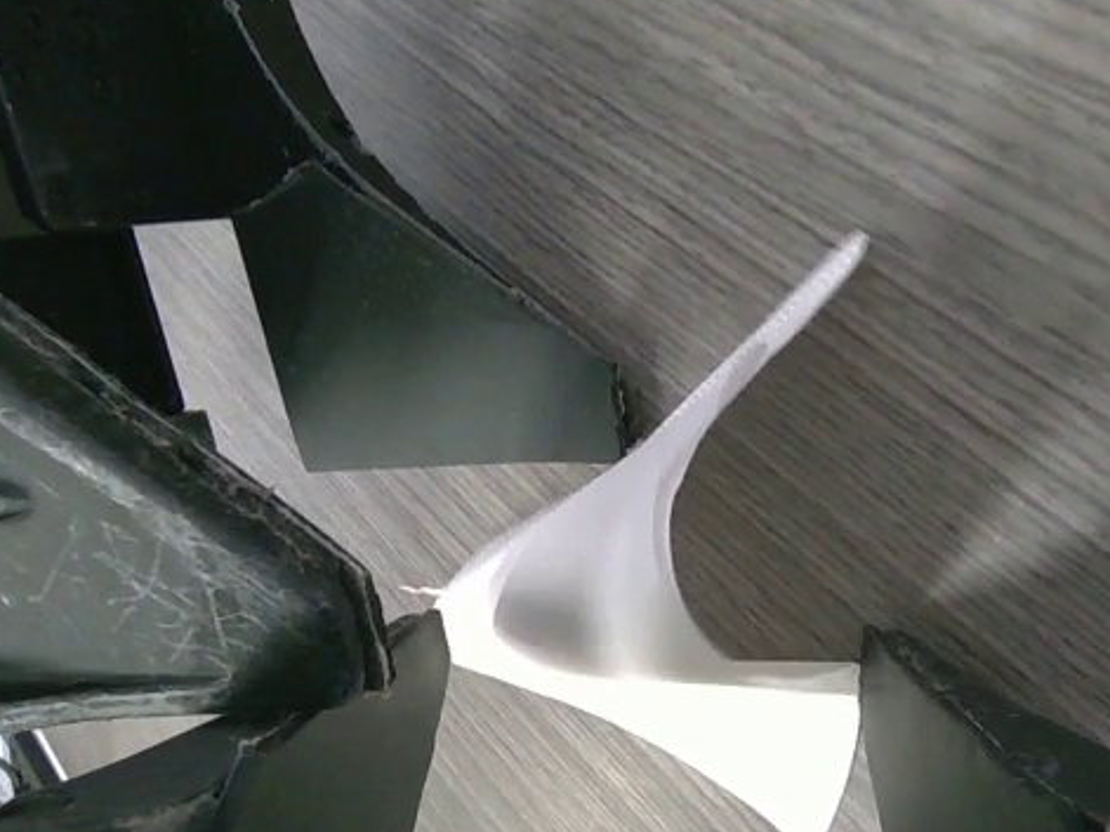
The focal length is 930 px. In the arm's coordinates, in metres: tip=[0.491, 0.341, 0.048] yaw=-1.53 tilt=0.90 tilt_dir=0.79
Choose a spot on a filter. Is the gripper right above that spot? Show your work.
Filter: at (618, 590)
Spot straight below the gripper: (746, 602)
Error right in the image ~ -0.028 m
Error up in the image ~ -0.003 m
Image right, in the arm's axes = (cos(yaw), sin(yaw)) = (cos(-1.53), sin(-1.53)) = (0.041, -0.999)
Image up, in the arm's axes = (-sin(yaw), cos(yaw)) = (0.999, 0.041)
Move = error right * image right + error up * image up = -0.028 * (0.041, -0.999) + (-0.003) * (0.999, 0.041) = (-0.004, 0.028) m
New position = tip + move = (0.491, 0.341) + (-0.004, 0.028) = (0.487, 0.369) m
Distance to move = sqrt((-0.004)**2 + 0.028**2) = 0.028 m
Lined up (within 0.02 m)? 0.028 >= 0.02, so no
